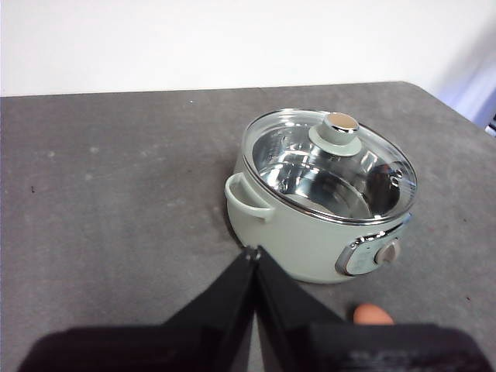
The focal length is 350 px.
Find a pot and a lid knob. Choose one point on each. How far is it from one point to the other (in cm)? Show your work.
Pot: pixel (321, 190), depth ≈ 57.1 cm
Lid knob: pixel (335, 135), depth ≈ 42.5 cm
Difference in the image plane ≈ 6.9 cm
Depth difference = 57.1 - 42.5 = 14.6 cm
Distance = √(difference in the image plane² + depth difference²) = √(6.9² + 14.6²) = 16.1 cm
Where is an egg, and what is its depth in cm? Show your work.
Pixel: (367, 313)
Edge pixels: (353, 313), (387, 313)
Size in the image = 387 - 353 = 34 px
True size ≈ 3.9 cm
Distance = focal length × true size / size in the image = 350 × 3.9 / 34 = 40.1 cm
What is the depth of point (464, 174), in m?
0.764
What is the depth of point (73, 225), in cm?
48.0
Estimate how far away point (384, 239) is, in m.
0.404
